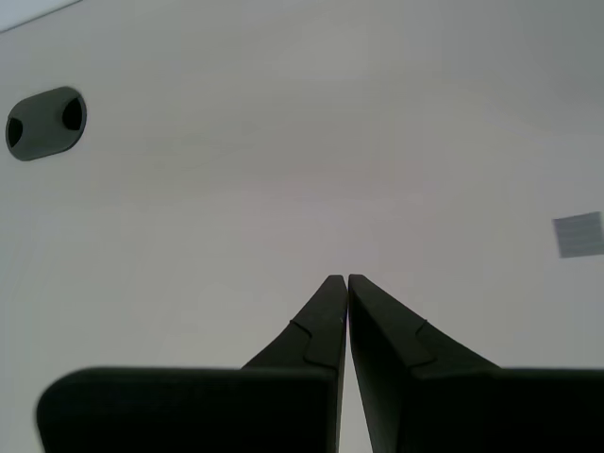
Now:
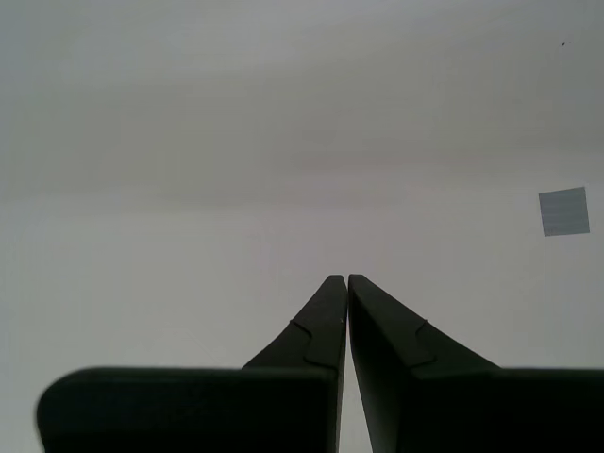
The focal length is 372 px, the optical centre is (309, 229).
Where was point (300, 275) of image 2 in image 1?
hidden
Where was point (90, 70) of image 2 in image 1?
[197, 138]
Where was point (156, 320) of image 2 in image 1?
[251, 325]
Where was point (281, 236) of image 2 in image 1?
[343, 258]
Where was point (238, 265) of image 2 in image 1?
[310, 282]
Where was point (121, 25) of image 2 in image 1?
[217, 102]
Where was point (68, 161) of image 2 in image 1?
[185, 207]
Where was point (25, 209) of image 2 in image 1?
[159, 243]
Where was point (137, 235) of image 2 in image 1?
[235, 260]
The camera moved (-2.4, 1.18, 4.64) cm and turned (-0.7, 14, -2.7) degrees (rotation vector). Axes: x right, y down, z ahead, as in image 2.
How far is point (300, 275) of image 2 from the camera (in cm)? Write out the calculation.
In image 1: hidden, so can't triangulate
Estimated depth ≈ 20.1 cm
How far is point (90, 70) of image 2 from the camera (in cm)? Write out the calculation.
In image 1: (197, 138)
Lens distortion: small
Without the rotation = (197, 138) rotated by (0.7, -14, 2.7) degrees = (92, 114)
Disparity in y = 114 - 70 = 44 px
Pixels from centre = 114 - 229 = -115 px
Depth = (focal length × move down - pixels from centre × move ahead) / disparity = (372 × 1.18 - (-115) × 4.64) / 44 = (438.96 - (-533.6)) / 44 = 972.56 / 44 = 22.1 cm
